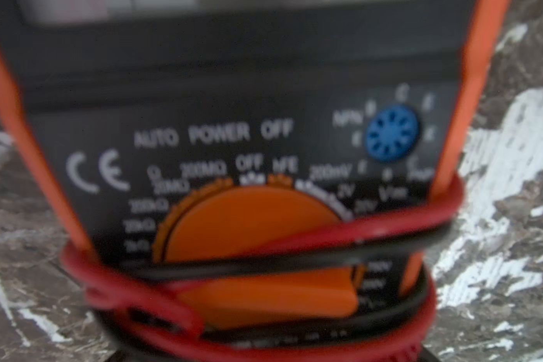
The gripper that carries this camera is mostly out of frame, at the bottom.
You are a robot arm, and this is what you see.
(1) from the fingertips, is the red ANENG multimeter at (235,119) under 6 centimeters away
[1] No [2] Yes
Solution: [1]
